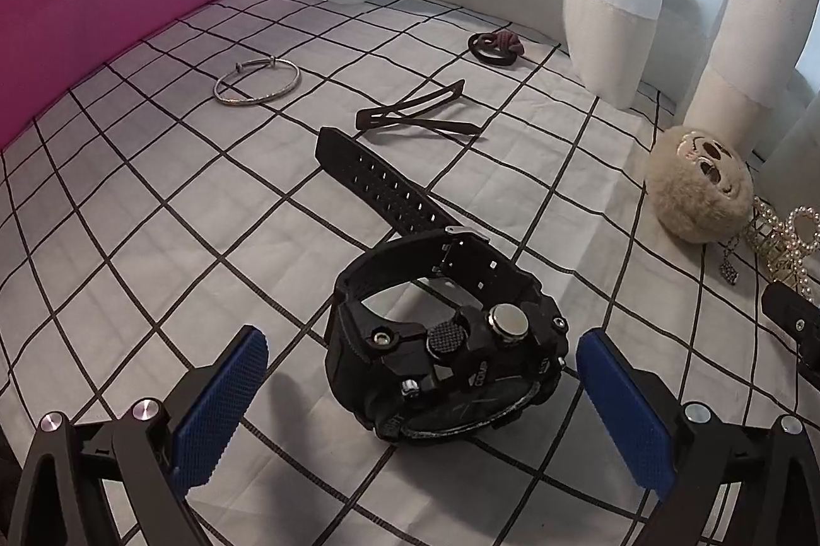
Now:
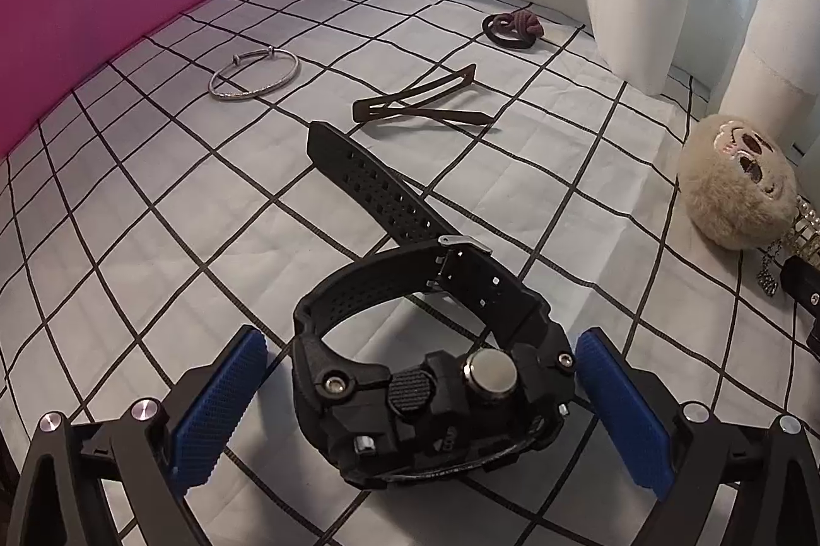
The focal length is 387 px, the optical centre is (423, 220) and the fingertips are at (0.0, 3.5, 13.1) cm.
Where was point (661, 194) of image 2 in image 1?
[630, 195]
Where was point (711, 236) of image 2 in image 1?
[675, 231]
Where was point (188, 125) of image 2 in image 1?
[196, 127]
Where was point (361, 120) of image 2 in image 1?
[363, 128]
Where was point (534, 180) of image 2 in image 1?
[518, 183]
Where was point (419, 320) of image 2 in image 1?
[424, 302]
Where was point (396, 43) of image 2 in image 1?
[389, 58]
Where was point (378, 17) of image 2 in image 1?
[371, 33]
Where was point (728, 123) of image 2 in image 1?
[690, 134]
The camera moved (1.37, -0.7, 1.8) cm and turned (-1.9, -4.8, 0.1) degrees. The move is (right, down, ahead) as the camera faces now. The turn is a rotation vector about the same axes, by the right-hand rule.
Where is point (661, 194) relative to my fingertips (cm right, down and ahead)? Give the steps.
Match in image 1: (630, 195)
Lens distortion: too large to triangulate
Depth: about 15.6 cm
Right of the camera: about 11.1 cm
Down from the camera: about -1.2 cm
From the fingertips = (right, down, depth) - fingertips = (11.1, -1.2, 15.6) - (0.0, 3.5, 13.1) = (11.1, -4.7, 2.5) cm
Between the fingers? no
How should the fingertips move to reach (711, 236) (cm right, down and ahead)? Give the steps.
Match in image 1: (675, 231)
Lens distortion: too large to triangulate
Depth: about 13.6 cm
Right of the camera: about 12.7 cm
Down from the camera: about 0.7 cm
From the fingertips = (right, down, depth) - fingertips = (12.7, 0.7, 13.6) - (0.0, 3.5, 13.1) = (12.7, -2.8, 0.5) cm
Between the fingers? no
